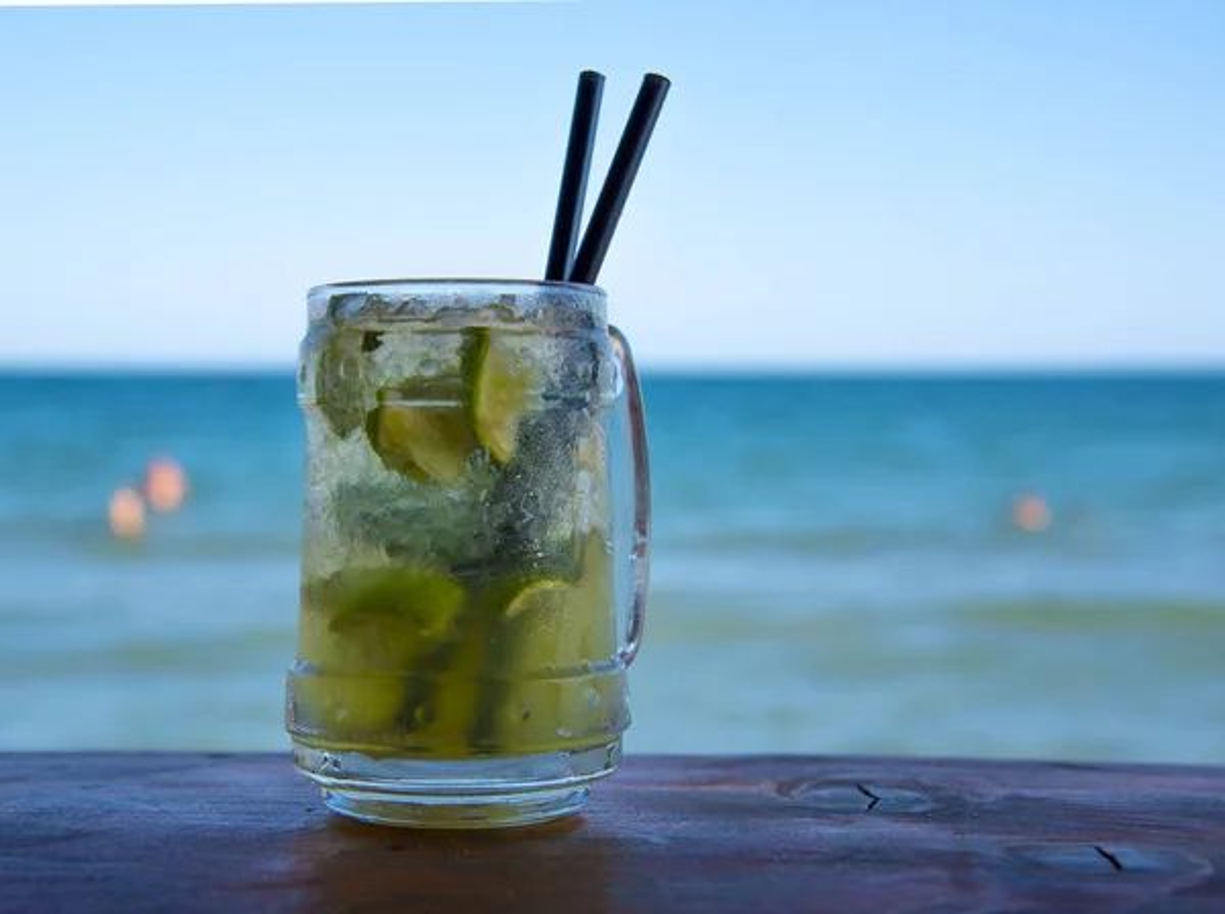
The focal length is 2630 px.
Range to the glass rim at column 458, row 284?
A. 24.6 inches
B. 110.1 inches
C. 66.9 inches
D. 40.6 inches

A

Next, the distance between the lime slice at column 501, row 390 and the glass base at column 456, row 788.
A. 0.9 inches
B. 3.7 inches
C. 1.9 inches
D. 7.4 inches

B

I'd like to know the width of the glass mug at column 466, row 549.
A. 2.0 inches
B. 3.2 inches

B

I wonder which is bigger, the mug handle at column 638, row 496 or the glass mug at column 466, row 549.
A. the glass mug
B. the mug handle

A

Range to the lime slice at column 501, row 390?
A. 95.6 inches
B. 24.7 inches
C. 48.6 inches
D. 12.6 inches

B

